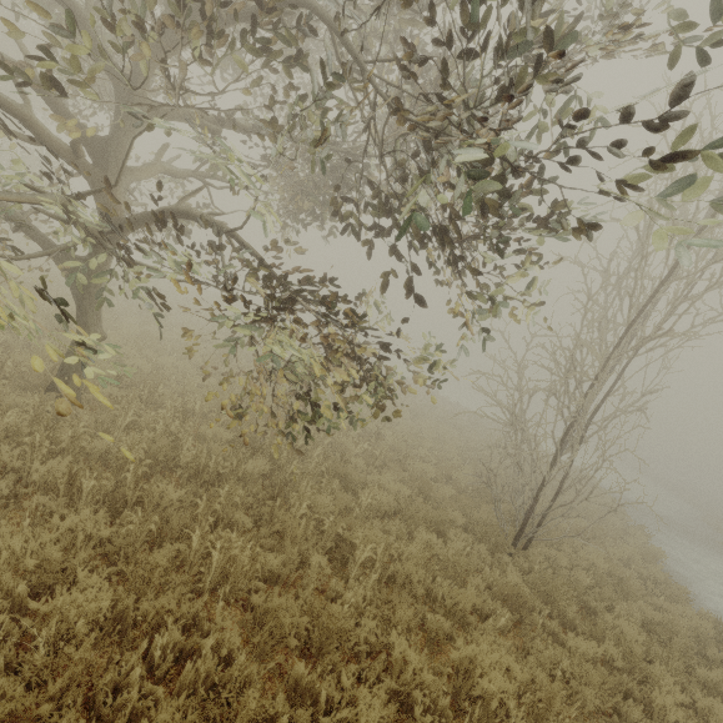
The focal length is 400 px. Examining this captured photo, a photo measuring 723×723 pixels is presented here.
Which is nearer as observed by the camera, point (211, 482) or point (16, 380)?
point (211, 482)

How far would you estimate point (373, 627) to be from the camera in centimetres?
490

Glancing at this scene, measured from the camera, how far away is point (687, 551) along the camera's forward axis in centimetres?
1851

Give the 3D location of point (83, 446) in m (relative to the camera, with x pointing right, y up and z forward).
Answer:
(-4.26, -1.31, 6.00)

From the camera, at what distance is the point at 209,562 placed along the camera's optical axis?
16.0ft

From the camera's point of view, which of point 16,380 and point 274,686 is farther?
point 16,380

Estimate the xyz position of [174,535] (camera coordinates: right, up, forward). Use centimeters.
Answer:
(-231, -214, 483)

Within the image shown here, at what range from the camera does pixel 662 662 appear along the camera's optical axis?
6.81m

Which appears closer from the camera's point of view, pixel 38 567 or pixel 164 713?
pixel 164 713

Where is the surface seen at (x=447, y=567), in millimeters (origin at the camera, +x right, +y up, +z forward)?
(1559, -3757, 7210)

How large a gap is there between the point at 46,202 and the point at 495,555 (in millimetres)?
9528

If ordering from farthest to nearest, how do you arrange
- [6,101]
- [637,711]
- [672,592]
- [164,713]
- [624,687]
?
1. [672,592]
2. [624,687]
3. [637,711]
4. [6,101]
5. [164,713]

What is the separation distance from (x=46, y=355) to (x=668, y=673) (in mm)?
12274

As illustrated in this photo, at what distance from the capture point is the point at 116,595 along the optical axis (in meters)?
3.75

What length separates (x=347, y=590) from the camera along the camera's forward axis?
16.7ft

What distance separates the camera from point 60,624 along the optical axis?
10.8 ft

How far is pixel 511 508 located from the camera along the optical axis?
1115 centimetres

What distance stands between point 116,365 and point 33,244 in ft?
83.9

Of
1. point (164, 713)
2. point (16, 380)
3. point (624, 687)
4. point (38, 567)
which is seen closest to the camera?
point (164, 713)

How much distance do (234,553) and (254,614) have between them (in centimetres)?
71

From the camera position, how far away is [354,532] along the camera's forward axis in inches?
247

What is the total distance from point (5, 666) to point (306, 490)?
4.44m
